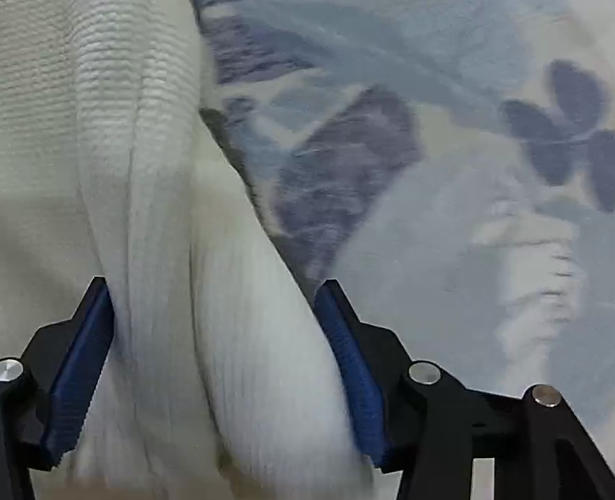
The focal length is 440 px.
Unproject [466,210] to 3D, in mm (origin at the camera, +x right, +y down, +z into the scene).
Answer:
(134, -28, 349)

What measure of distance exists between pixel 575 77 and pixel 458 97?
18.3 cm

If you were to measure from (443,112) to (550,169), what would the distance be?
0.13m

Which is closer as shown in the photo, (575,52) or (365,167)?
(365,167)

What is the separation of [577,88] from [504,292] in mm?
257

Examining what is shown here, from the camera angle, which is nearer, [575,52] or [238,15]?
[238,15]

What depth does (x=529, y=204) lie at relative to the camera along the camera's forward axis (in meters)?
0.36

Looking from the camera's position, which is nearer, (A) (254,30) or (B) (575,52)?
(A) (254,30)

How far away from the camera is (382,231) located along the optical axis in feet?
1.07

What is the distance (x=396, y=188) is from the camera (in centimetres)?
33.6

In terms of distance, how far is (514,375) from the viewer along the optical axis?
1.054 feet

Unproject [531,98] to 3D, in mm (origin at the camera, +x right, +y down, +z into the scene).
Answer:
(237, -139, 386)

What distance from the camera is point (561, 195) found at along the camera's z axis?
374 millimetres

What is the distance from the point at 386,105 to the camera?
0.35m

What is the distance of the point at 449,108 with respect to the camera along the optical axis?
14.30 inches

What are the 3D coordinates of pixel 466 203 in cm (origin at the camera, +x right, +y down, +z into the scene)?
(13.6, -3.4, 35.1)

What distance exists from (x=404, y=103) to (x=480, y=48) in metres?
0.12

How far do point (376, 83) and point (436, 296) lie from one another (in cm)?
18.1

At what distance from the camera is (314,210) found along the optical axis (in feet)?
1.03

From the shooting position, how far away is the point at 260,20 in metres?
0.33
